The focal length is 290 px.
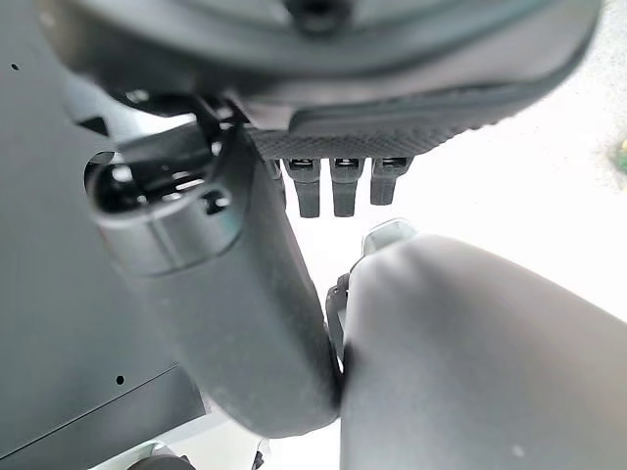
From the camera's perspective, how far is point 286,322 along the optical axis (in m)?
0.069

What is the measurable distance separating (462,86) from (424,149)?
3.0 centimetres

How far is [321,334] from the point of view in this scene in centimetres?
8.2

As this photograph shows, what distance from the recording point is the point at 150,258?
0.165 ft

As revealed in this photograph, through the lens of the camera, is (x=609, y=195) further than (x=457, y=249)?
Yes

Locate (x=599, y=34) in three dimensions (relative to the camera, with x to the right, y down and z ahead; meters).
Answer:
(0.397, -0.288, 0.397)

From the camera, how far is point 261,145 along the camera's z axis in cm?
7.4

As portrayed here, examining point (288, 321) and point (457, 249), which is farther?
point (457, 249)

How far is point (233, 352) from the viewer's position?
0.215ft

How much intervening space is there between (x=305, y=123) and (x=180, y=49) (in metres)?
0.024

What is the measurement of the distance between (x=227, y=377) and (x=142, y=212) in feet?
0.139

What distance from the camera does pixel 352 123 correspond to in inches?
2.41

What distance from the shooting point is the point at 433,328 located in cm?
8.5

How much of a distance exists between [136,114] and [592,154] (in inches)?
21.79

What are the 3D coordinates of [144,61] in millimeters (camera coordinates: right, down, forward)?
(-25, -28, 45)

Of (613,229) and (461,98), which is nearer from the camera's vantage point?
(461,98)

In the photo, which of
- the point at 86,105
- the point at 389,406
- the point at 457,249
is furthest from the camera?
the point at 457,249

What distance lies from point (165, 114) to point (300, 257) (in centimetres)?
4.1

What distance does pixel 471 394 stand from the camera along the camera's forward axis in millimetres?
68

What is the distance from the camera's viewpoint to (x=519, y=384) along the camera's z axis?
66 mm

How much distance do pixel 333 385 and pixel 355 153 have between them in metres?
0.069

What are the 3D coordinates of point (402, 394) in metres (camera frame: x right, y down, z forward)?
(0.023, 0.038, 0.075)

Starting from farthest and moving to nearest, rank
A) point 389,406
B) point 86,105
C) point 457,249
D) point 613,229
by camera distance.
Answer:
1. point 613,229
2. point 457,249
3. point 389,406
4. point 86,105
